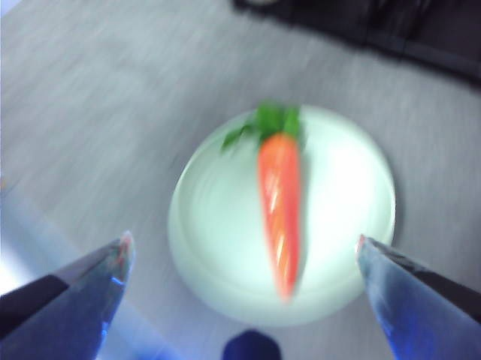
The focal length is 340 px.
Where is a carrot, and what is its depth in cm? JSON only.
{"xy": [274, 123], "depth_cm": 33.3}
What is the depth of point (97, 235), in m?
0.360
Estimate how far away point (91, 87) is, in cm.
45.9
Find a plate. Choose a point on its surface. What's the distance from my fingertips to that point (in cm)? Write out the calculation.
Where the fingertips would meet: pixel (246, 244), depth: about 13.4 cm
Plate: pixel (216, 226), depth: about 32.9 cm
Forward = object depth - fingertip depth = 32.9 - 13.4 = 19.5 cm
Right of the fingertips: about -3.0 cm
Down from the fingertips: about 2.1 cm
Distance = sqrt(forward^2 + right^2 + down^2) = sqrt(19.5^2 + (-3.0)^2 + 2.1^2) = 19.8 cm
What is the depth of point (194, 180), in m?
0.355
